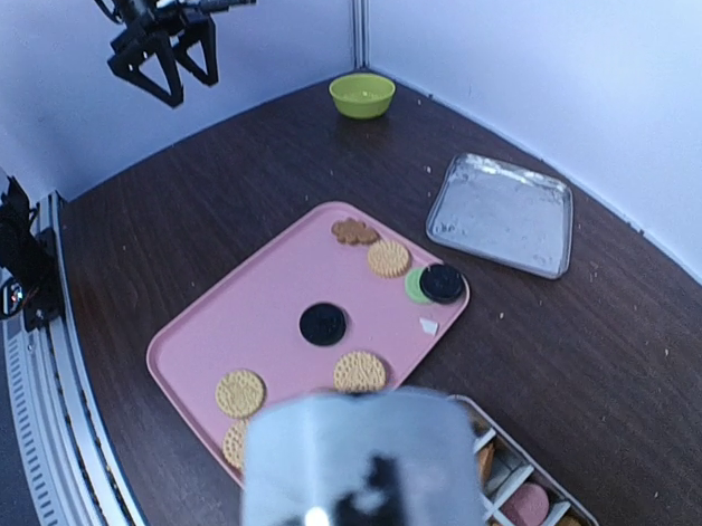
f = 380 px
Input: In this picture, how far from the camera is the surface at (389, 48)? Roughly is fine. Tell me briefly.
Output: Roughly 735 mm.
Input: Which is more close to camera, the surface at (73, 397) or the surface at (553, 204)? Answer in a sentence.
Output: The surface at (73, 397) is the nearer one.
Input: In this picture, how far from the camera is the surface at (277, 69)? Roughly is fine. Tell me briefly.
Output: 711 mm.
